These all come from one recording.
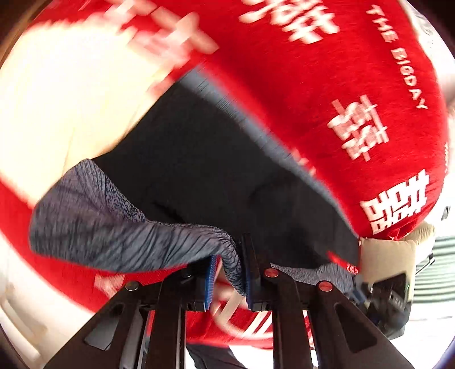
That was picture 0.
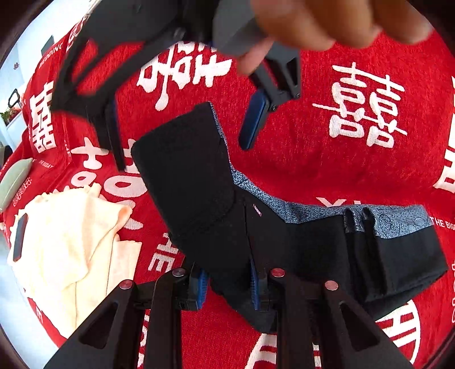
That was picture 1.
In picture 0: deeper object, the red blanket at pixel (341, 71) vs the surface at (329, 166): the surface at (329, 166)
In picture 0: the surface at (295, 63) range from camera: 245 mm
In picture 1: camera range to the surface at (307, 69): 204 mm
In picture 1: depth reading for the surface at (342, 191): 291 mm
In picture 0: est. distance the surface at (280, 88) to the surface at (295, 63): 67 mm
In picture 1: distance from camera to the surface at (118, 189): 313 mm
